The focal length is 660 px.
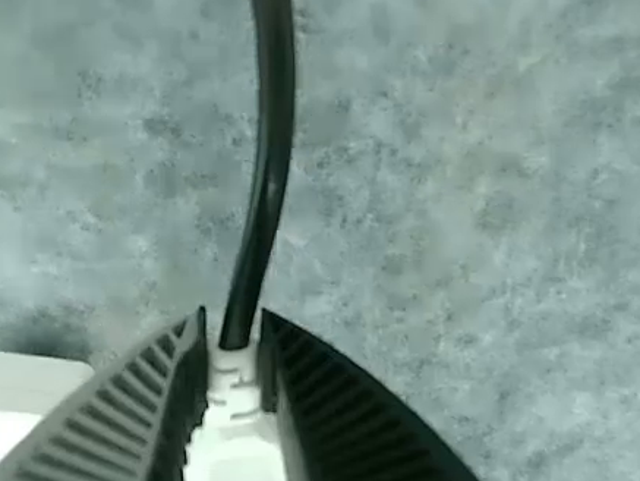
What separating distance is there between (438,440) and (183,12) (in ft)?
0.324

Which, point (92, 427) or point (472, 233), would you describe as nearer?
point (92, 427)

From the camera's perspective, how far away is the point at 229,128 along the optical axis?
0.497ft

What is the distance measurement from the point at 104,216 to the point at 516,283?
109 millimetres

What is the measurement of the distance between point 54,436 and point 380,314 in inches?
4.26

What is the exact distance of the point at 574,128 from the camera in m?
0.161

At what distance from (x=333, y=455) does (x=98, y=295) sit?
0.343 ft

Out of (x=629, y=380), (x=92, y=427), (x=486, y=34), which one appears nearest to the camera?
(x=92, y=427)

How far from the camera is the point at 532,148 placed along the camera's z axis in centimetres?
16.2

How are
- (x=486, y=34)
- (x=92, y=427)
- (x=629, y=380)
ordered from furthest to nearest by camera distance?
(x=629, y=380) > (x=486, y=34) > (x=92, y=427)

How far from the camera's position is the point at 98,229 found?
0.163 m

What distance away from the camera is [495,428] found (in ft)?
0.693

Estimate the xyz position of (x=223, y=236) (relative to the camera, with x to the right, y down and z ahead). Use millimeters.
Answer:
(-25, -1, 167)

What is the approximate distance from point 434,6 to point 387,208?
0.161ft

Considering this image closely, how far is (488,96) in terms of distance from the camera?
0.508ft

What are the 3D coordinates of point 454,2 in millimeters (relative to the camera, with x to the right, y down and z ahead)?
(29, -51, 144)

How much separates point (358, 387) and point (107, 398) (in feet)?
0.127

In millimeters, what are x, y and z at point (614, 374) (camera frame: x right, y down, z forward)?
(87, 40, 202)

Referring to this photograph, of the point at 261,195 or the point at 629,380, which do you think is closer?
the point at 261,195

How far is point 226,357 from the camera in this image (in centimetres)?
12.6

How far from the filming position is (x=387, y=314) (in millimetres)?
185

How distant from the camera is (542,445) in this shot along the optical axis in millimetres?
216

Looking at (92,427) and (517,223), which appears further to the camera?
(517,223)
